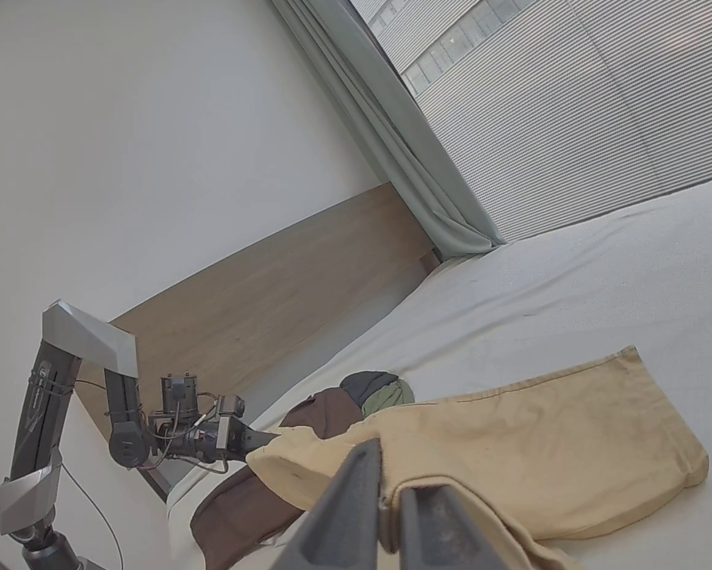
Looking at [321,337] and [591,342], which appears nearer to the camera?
[591,342]

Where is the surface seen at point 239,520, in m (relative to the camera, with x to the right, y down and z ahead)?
(-0.201, 0.390, 0.446)

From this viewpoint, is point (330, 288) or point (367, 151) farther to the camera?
point (367, 151)

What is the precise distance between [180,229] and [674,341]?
4.237ft

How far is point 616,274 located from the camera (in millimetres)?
529

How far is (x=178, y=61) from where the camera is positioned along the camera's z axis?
1085 mm

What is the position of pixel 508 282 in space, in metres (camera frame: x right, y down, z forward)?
(0.430, -0.006, 0.834)

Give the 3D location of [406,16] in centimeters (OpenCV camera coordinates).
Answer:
(19.8, -116.8, 110.9)

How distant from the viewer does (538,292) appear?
26.74 inches

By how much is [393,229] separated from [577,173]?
79.7cm

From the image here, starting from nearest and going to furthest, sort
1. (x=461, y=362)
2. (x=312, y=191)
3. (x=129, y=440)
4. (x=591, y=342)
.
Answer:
(x=129, y=440) < (x=591, y=342) < (x=461, y=362) < (x=312, y=191)

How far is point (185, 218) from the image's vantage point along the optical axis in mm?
1037

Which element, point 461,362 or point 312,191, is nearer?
point 461,362

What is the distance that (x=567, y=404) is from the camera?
0.343 meters

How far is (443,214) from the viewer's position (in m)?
1.287

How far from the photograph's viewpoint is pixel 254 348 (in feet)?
3.357

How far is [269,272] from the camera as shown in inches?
43.55

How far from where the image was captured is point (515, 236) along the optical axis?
125.8cm

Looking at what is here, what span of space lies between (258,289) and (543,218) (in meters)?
1.128

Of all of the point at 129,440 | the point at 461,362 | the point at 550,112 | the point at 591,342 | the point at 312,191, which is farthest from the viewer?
the point at 312,191

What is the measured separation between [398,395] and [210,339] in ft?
2.178

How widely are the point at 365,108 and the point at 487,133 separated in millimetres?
534

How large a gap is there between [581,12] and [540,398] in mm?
1195
